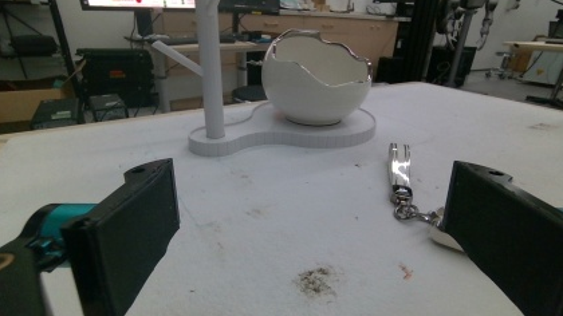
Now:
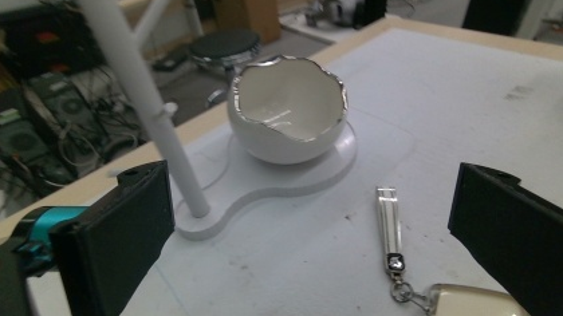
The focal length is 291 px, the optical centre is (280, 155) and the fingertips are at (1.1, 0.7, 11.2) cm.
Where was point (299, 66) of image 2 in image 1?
[332, 47]
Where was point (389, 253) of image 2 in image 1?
[396, 185]
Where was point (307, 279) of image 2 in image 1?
[307, 193]
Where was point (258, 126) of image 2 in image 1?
[290, 65]
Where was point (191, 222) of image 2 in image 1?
[203, 139]
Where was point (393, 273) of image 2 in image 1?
[398, 198]
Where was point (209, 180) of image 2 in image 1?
[230, 121]
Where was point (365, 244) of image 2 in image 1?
[371, 182]
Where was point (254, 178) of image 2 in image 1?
[272, 126]
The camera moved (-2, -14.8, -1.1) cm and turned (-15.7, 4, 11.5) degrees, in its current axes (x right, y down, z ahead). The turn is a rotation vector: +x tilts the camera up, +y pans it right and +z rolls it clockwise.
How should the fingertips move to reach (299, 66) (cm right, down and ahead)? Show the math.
Match in image 1: (332, 47)
Lens distortion: small
With the camera's turn undone = (332, 47) rotated by (15.7, -4, -11.5) degrees = (283, -63)
Disparity in y = -63 - 66 = -129 px
Pixels from centre = -63 - 155 = -218 px
Depth = (focal length * move down - pixels from centre * move ahead) / disparity = (291 * (-14.8) - (-218) * (-1.1)) / (-129) = (-4306.8 - 239.8) / (-129) = -4546.6 / (-129) = 35.2 cm
Right of the camera = (x - centre x) * depth / focal length = (299 - 280) * 35.2 / 291 = 2.3 cm
Down from the camera = (y - centre y) * depth / focal length = (66 - 155) * 35.2 / 291 = -10.8 cm
Offset = (right, down, depth) - fingertips = (2.3, -10.8, 35.2) - (1.1, 0.7, 11.2) = (1.2, -11.5, 24.0) cm
Between the fingers? no
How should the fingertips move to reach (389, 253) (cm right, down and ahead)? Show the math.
Match in image 1: (396, 185)
Lens distortion: small
With the camera's turn undone = (396, 185) rotated by (15.7, -4, -11.5) degrees = (371, 84)
Disparity in y = 84 - 253 = -169 px
Pixels from centre = 84 - 155 = -71 px
Depth = (focal length * move down - pixels from centre * move ahead) / disparity = (291 * (-14.8) - (-71) * (-1.1)) / (-169) = (-4306.8 - 78.1) / (-169) = -4384.9 / (-169) = 25.9 cm
Right of the camera = (x - centre x) * depth / focal length = (389 - 280) * 25.9 / 291 = 9.7 cm
Down from the camera = (y - centre y) * depth / focal length = (253 - 155) * 25.9 / 291 = 8.7 cm
Offset = (right, down, depth) - fingertips = (9.7, 8.7, 25.9) - (1.1, 0.7, 11.2) = (8.6, 8.0, 14.7) cm
Between the fingers? no
